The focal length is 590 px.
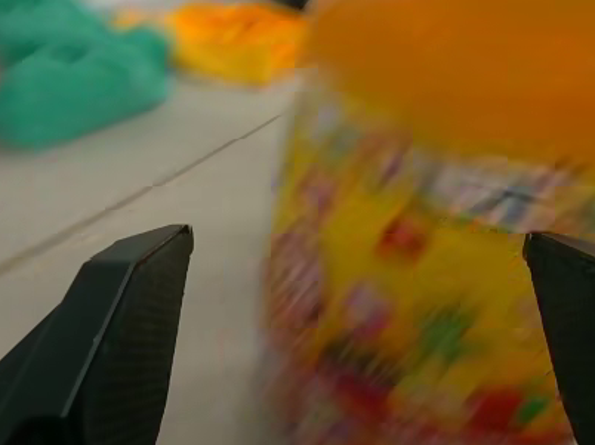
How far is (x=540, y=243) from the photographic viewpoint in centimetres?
9.9

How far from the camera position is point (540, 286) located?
97mm

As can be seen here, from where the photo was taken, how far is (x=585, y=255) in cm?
8.3

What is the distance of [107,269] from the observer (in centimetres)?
7.6

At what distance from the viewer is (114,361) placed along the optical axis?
0.067 meters

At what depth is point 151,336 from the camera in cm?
8.0

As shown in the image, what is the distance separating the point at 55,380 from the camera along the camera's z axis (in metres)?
0.061

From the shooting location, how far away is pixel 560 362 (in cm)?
8.7

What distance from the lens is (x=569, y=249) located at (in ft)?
0.288
